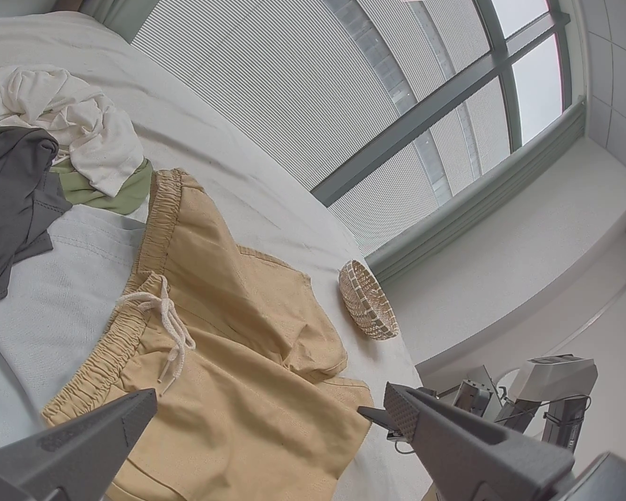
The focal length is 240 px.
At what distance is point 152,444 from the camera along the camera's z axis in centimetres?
12.9

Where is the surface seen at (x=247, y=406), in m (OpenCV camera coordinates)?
(-0.068, 0.177, 0.235)

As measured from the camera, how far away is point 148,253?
0.722 ft

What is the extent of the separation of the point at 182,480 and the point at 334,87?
148.6 centimetres

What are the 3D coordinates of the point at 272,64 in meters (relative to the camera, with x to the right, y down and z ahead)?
(-0.155, -0.883, 0.988)

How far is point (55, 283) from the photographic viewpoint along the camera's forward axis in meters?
0.12

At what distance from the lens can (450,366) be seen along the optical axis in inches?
83.64

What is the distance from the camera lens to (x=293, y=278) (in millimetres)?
542

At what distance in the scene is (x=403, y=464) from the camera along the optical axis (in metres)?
0.46

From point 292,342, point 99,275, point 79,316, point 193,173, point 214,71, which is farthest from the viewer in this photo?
point 214,71

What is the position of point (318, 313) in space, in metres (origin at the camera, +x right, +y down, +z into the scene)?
(0.015, 0.139, 0.529)

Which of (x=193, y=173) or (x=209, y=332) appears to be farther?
(x=193, y=173)

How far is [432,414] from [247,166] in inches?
31.26

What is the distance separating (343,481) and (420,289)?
195.0cm

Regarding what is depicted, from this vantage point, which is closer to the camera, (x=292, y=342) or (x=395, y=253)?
(x=292, y=342)

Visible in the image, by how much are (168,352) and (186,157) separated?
43.0 centimetres

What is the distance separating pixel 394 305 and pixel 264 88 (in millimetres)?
1892

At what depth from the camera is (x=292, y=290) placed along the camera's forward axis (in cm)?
50.1

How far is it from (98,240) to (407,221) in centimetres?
197.7

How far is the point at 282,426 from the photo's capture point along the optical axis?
0.25m

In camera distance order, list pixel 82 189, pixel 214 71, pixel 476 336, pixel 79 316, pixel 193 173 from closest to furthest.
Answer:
pixel 79 316, pixel 82 189, pixel 193 173, pixel 214 71, pixel 476 336

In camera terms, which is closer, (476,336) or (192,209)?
(192,209)

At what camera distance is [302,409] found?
0.28 m
